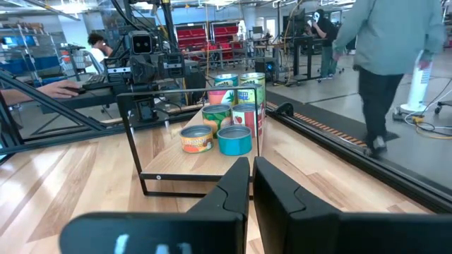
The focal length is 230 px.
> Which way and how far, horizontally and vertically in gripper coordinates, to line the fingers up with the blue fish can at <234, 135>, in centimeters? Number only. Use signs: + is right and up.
-0.2, -10.8
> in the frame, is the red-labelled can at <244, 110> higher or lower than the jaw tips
higher
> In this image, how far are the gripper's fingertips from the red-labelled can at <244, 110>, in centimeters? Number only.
36.6
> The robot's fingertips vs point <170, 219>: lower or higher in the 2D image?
higher
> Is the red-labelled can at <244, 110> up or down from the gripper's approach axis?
down
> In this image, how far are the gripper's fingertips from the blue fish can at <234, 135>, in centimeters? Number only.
32.3
